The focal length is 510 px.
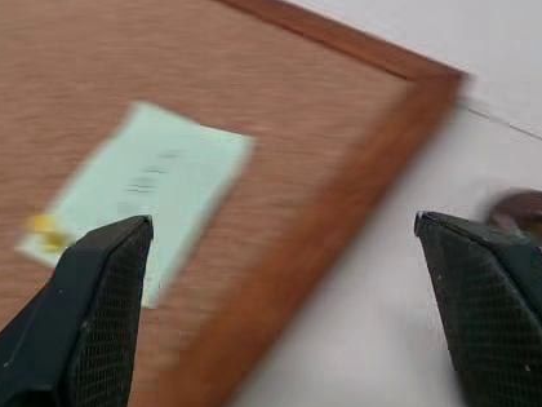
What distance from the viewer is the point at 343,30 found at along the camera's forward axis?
0.813ft

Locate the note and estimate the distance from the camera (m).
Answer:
(151, 181), 0.183 m

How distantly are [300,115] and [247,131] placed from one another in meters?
0.024

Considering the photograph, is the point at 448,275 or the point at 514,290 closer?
the point at 514,290

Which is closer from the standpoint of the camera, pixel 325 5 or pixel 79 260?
pixel 79 260

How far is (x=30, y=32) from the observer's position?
0.776ft

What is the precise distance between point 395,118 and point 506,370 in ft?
0.489

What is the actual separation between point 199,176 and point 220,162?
0.034ft

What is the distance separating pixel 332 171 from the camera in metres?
0.191

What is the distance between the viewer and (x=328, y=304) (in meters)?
0.165

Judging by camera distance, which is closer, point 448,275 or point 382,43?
point 448,275

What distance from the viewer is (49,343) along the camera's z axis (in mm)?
62

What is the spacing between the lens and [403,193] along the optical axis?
0.196 m

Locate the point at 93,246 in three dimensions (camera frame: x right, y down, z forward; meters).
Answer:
(-0.029, 0.007, 0.081)

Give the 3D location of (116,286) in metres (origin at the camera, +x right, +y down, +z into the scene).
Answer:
(-0.024, 0.013, 0.078)

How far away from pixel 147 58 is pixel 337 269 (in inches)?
5.17

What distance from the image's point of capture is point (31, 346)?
0.201 feet

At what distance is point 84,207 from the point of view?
174mm
